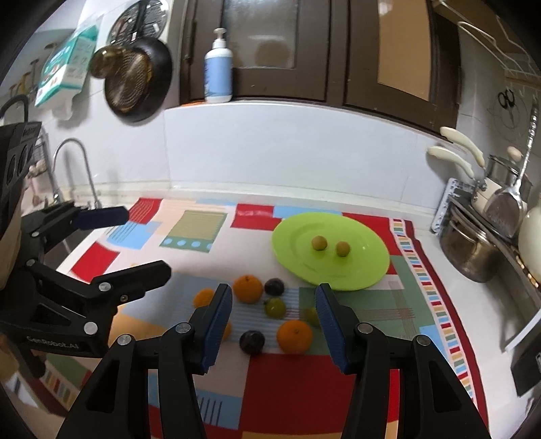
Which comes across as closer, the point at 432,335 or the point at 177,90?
the point at 432,335

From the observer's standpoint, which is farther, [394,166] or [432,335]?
[394,166]

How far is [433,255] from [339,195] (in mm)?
271

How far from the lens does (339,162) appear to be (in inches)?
16.58

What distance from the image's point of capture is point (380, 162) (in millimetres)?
407

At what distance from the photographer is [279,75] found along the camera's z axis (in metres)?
0.376

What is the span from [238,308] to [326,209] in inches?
11.98

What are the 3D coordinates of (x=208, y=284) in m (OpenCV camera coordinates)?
(-0.097, 0.079, 0.295)

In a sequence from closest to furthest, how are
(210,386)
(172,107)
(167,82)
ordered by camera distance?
(210,386) < (167,82) < (172,107)

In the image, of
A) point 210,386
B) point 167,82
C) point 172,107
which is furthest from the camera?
point 172,107

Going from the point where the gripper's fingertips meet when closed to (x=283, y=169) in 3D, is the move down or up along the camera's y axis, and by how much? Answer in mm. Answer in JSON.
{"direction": "up", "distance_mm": 174}

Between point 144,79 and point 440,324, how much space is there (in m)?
0.726

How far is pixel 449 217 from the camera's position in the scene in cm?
39.6

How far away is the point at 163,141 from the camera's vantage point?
417 millimetres

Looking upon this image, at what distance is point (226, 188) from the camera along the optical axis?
1.561 feet

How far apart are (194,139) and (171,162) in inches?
3.51

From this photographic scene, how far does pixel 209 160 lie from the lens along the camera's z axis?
0.442 m

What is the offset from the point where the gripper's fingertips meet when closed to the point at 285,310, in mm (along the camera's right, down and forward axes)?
(14, 62, 121)

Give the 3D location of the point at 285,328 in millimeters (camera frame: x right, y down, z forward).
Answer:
(13, 107, 213)

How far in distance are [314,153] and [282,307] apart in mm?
321

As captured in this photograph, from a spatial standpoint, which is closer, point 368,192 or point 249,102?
point 249,102

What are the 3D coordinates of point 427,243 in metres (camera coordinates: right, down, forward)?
(0.382, 0.027, 0.415)

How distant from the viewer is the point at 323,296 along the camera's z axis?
105 mm

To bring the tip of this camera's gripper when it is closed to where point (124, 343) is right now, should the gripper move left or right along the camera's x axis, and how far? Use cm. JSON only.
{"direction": "left", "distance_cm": 5.9}

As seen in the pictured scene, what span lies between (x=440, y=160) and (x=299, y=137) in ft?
1.185

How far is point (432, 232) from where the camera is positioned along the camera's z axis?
1.491 feet

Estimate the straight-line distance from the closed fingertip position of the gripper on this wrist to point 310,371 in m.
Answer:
0.142
